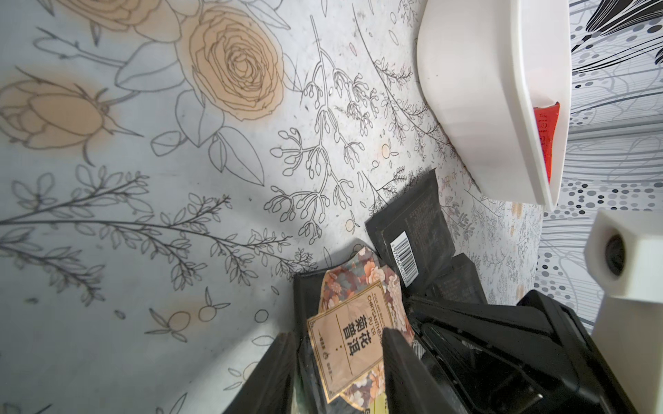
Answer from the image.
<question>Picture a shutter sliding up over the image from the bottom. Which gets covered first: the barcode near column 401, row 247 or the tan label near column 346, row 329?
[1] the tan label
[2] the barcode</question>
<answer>1</answer>
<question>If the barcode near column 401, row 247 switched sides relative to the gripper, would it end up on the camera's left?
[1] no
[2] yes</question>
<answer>2</answer>
